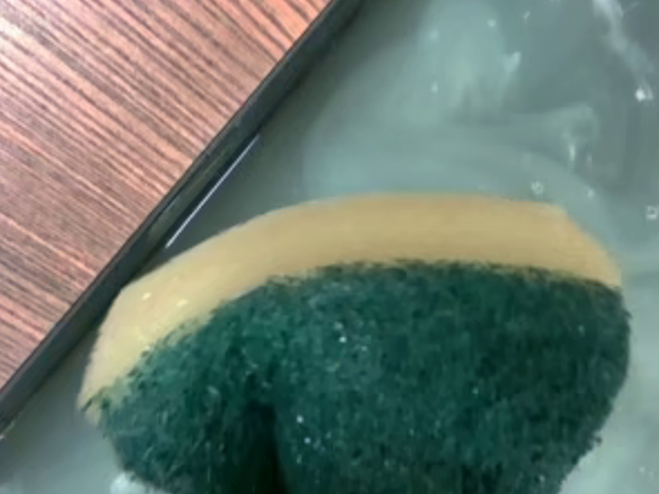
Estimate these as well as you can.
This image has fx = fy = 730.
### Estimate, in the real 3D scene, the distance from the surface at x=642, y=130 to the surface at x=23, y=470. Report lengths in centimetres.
16.8

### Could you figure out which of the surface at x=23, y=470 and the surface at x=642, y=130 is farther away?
surface at x=642, y=130

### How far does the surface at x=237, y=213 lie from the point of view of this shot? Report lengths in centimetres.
16.3

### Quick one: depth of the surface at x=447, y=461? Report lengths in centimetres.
7.1

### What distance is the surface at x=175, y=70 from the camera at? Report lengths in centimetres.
16.0

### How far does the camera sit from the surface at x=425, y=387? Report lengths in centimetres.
7.1

